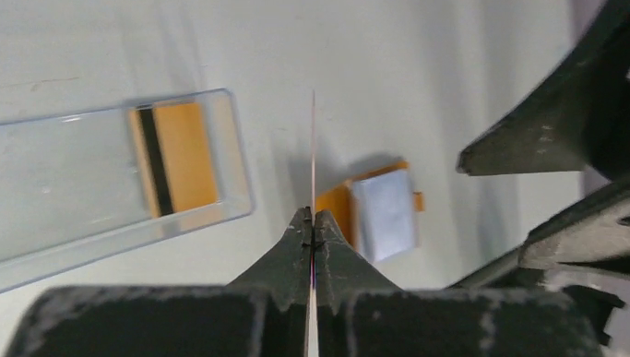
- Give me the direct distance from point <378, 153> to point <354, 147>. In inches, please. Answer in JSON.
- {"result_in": 1.3}
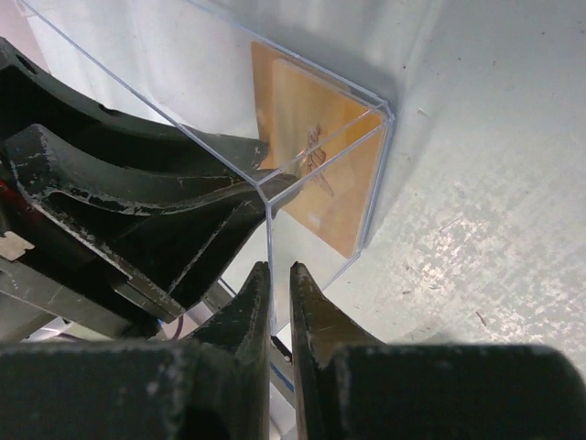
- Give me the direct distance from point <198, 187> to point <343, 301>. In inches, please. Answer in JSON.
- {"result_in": 5.3}
